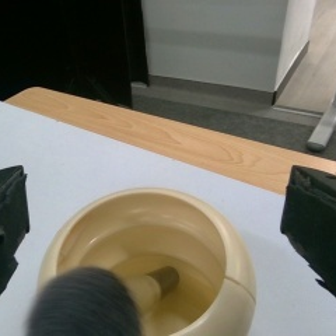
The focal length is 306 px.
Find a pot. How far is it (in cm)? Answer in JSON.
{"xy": [159, 245], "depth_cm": 19.3}
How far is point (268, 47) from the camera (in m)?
1.431
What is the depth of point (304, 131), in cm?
142.2
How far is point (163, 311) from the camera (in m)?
0.217
